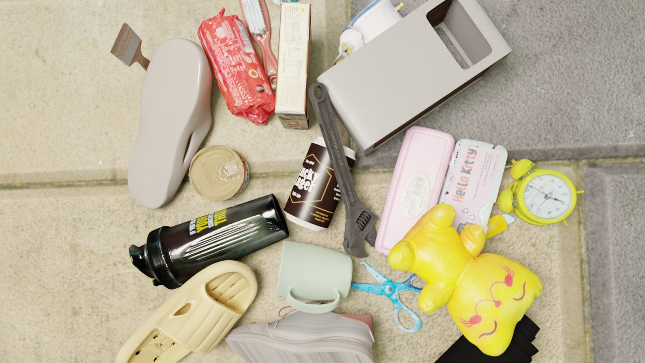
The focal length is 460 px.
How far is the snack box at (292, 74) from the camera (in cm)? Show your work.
Edges: (295, 2), (291, 128)
True size parallel to the image plane: about 17.9 cm
Size in the image = sqrt((295 - 291)^2 + (128 - 2)^2) = 126 px
Depth = focal length * true size / size in the image = 460 * 17.9 / 126 = 65.3 cm
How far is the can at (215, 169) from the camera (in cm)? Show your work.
Edges: (188, 173), (249, 173)
True size parallel to the image plane: about 9.4 cm
Size in the image = 249 - 188 = 61 px
Depth = focal length * true size / size in the image = 460 * 9.4 / 61 = 70.9 cm
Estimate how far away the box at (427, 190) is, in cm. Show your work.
Edges: (419, 126), (386, 255)
True size parallel to the image plane: about 19.4 cm
Size in the image = sqrt((419 - 386)^2 + (255 - 126)^2) = 133 px
Depth = focal length * true size / size in the image = 460 * 19.4 / 133 = 67.1 cm
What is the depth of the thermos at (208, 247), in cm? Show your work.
Edges: (138, 269), (279, 206)
True size parallel to the image plane: about 23.3 cm
Size in the image = sqrt((279 - 138)^2 + (269 - 206)^2) = 154 px
Depth = focal length * true size / size in the image = 460 * 23.3 / 154 = 69.6 cm
